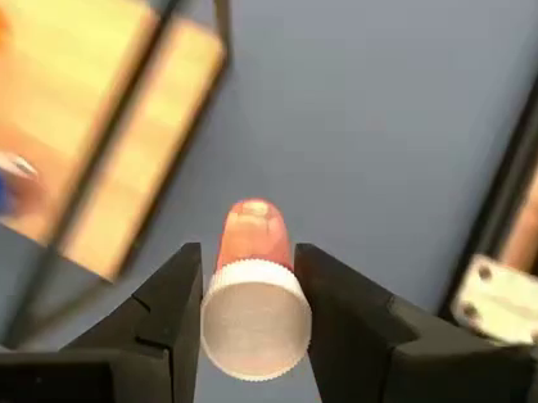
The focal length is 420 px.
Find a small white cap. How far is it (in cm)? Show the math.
Location: (254, 324)
Opposite edges: (256, 259), (256, 380)
Apparent span = 380 - 259 = 121 px
Real span ≈ 2.6 cm
Distance = focal length * real span / apparent span = 420 * 2.6 / 121 = 9.0 cm
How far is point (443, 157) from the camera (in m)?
0.33
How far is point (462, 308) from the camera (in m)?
0.31
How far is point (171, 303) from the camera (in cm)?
7.2
